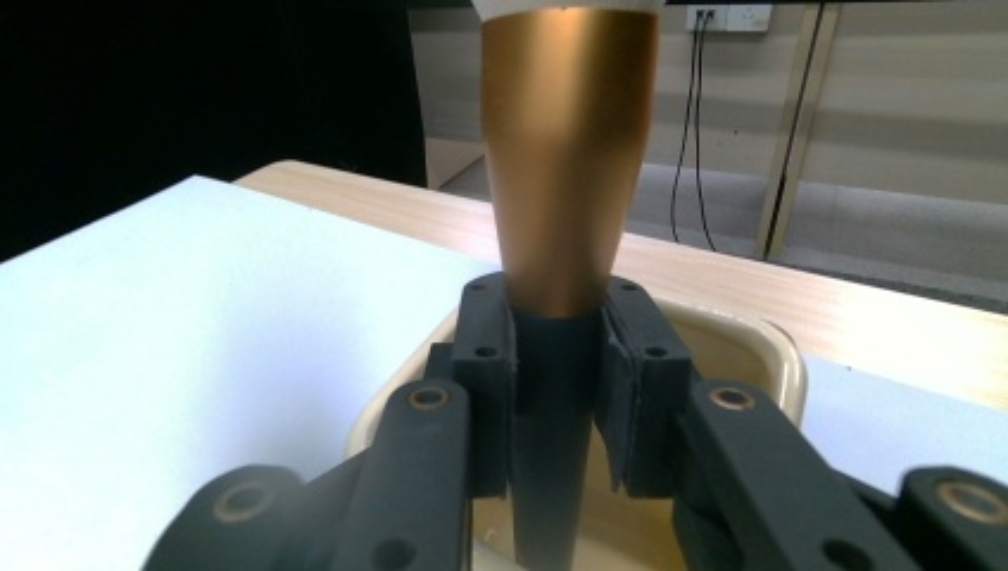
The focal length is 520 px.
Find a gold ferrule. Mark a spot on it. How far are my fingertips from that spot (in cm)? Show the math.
Where the fingertips would meet: at (543, 324), depth ~ 11.2 cm
Gold ferrule: at (569, 55), depth ~ 6.8 cm
Forward = object depth - fingertip depth = 6.8 - 11.2 = -4.4 cm
Right of the fingertips ~ 0.0 cm
Down from the fingertips ~ -3.9 cm
Distance = sqrt(forward**2 + right**2 + down**2) = sqrt((-4.4)**2 + 0.0**2 + (-3.9)**2) = 5.9 cm
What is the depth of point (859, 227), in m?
1.307
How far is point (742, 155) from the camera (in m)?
1.273
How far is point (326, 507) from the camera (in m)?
0.061
